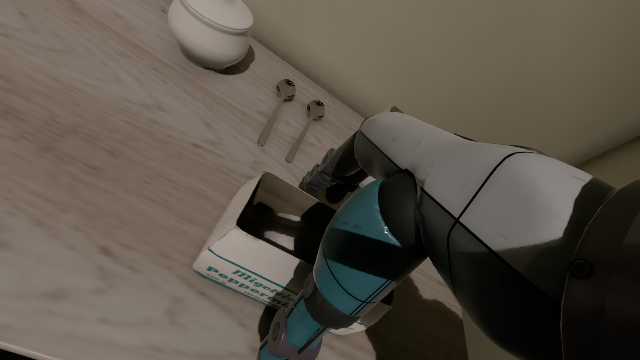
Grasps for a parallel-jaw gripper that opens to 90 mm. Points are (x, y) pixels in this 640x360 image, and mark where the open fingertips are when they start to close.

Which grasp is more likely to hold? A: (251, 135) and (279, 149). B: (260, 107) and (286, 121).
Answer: B

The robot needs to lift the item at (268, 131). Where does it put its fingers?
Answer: [[264, 109], [283, 120]]

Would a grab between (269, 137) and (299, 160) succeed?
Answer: No

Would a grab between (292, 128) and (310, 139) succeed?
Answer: Yes

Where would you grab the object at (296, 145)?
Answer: [[294, 126], [311, 138]]

